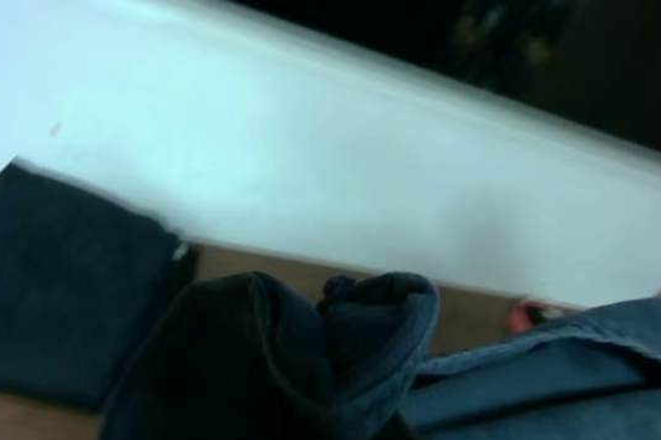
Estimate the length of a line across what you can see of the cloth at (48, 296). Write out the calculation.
Real size ≈ 27.7 cm
Opposite edges: (12, 390), (88, 193)
Size in the image = √((88 - 12)² + (390 - 193)²) = 211 px
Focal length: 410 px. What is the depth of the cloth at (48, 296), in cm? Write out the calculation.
Depth = focal length × real size / size in the image = 410 × 27.7 / 211 = 53.8 cm
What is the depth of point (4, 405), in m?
0.454
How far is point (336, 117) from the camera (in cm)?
56.2
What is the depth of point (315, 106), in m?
0.549
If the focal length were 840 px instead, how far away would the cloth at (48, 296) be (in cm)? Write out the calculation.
Depth = focal length × real size / size in the image = 840 × 27.7 / 211 = 110.3 cm
